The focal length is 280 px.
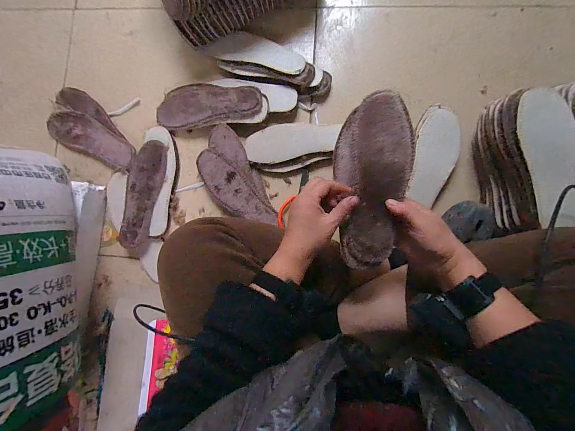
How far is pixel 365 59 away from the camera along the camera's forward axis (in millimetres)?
628

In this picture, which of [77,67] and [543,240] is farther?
[77,67]

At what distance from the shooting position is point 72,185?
0.589 metres

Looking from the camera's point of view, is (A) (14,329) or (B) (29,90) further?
(B) (29,90)

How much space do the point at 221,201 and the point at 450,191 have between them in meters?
0.485

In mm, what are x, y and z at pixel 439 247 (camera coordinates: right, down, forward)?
(187, 39, 348)

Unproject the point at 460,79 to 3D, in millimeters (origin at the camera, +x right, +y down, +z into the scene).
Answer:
(379, -300, 613)

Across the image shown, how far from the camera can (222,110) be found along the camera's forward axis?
1.978ft

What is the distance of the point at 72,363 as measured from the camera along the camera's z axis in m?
0.479

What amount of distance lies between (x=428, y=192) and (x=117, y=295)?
72.0 centimetres

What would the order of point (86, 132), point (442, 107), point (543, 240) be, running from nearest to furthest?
point (543, 240) < point (442, 107) < point (86, 132)

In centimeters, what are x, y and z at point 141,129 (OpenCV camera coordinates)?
(-34.2, -20.3, 64.4)

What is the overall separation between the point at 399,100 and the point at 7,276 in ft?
2.008

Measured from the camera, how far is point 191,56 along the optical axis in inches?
25.57

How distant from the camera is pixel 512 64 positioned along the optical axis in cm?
59.7

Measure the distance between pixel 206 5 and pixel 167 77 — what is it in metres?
0.190

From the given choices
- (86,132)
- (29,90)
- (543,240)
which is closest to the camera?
(543,240)

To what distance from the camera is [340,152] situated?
425 millimetres

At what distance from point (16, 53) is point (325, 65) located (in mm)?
905

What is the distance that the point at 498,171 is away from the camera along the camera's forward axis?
517mm

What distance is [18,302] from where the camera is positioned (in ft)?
1.336

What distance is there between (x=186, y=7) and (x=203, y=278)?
1.733 ft
